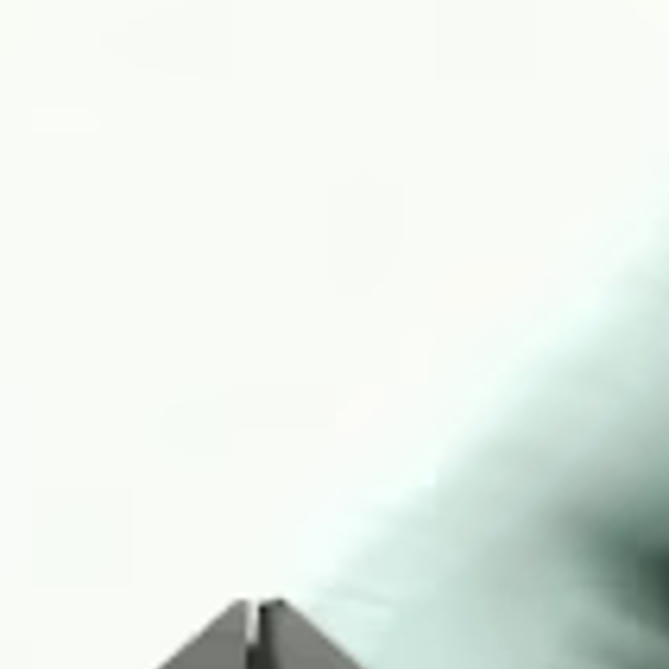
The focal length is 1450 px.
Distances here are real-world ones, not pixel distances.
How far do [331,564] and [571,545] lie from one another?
3.22 inches

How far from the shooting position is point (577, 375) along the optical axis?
0.45 metres

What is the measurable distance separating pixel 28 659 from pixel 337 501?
0.15 meters

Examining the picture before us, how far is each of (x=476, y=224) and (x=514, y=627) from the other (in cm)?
13.0

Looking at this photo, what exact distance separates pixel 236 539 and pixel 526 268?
14.1cm

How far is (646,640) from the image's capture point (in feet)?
1.48

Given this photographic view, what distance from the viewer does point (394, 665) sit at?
1.571 ft

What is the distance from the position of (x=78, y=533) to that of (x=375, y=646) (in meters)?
0.12

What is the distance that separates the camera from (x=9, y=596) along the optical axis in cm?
54.7

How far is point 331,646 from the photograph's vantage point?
0.577ft

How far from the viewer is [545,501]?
1.513 feet

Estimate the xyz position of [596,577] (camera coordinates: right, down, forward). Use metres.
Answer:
(0.082, 0.076, 0.458)

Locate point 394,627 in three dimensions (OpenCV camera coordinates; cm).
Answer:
(2.0, 9.7, 48.0)

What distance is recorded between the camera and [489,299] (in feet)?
1.52

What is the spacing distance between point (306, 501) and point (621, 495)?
0.350 ft

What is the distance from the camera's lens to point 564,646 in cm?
46.1

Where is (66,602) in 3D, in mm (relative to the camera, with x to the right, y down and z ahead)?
(-101, 101, 538)

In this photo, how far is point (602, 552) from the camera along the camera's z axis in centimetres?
45.7
